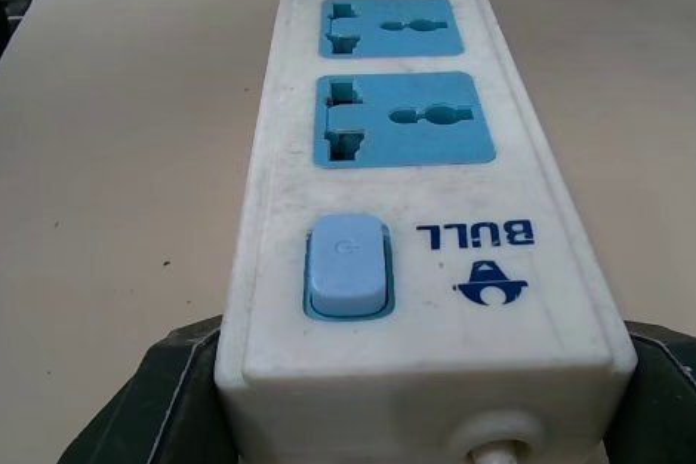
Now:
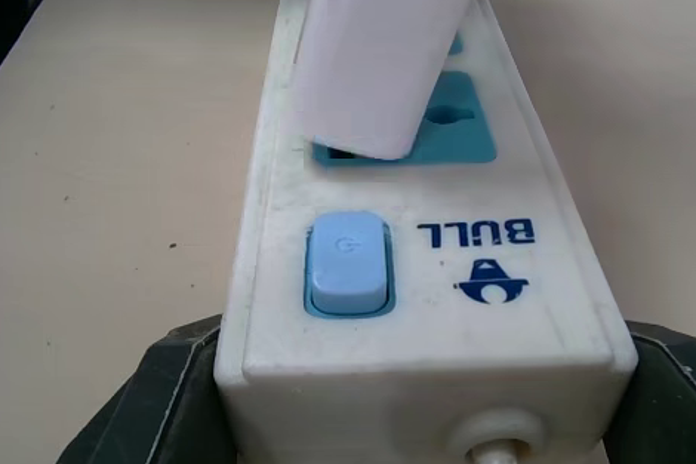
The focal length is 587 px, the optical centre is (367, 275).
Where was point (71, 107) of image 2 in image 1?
[53, 127]
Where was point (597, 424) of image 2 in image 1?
on the gripper
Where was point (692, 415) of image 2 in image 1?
on the gripper
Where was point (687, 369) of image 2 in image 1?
on the gripper
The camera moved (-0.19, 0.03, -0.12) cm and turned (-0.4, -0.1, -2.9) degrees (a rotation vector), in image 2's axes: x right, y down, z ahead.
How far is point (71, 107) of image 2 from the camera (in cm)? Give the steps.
Match in image 1: (53, 127)
Lens distortion: small
With the camera's turn undone = (53, 127) rotated by (0.4, 0.1, 2.9) degrees = (62, 107)
Parallax in x = 62 - 71 = -9 px, too small to triangulate
Depth ≈ 16.3 cm
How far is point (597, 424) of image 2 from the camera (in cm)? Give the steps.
Match in image 1: it moves with the camera, so can't triangulate
Depth ≈ 8.2 cm
